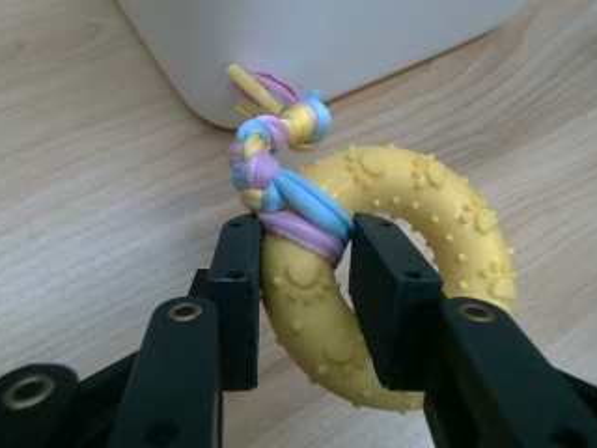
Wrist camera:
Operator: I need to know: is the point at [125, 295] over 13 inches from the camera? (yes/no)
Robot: No
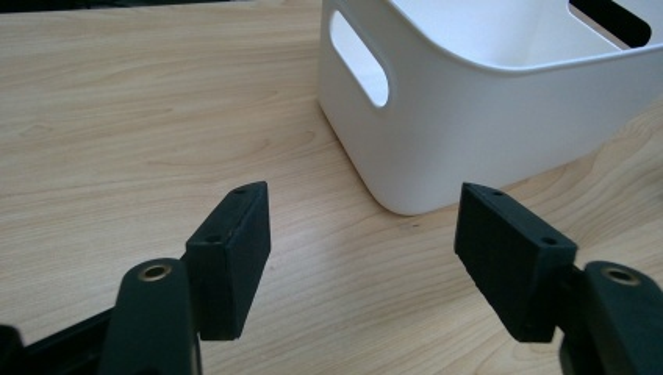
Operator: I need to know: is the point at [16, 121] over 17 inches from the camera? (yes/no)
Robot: No
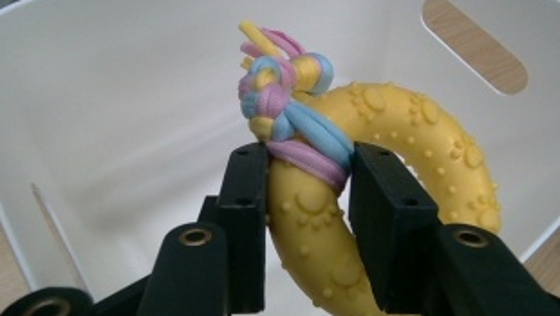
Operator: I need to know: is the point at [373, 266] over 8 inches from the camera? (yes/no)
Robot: No
